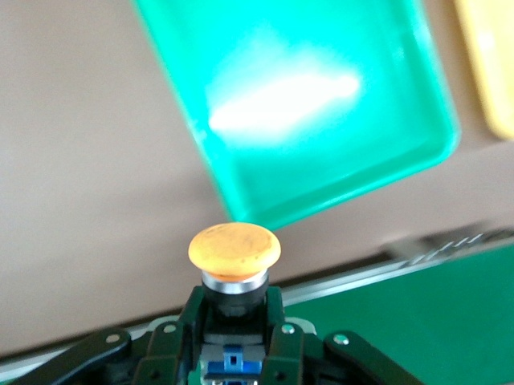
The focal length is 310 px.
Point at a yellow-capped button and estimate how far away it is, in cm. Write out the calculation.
Pixel: (234, 250)
Edge pixels: (189, 251), (279, 251)
Size in the image = 279 − 189 = 90 px
True size ≈ 4.0 cm
Depth = focal length × true size / size in the image = 310 × 4.0 / 90 = 13.8 cm
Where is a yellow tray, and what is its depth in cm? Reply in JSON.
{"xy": [486, 19], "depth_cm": 31.6}
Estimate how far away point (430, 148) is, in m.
0.332
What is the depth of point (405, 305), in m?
0.293
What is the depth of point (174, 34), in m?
0.324
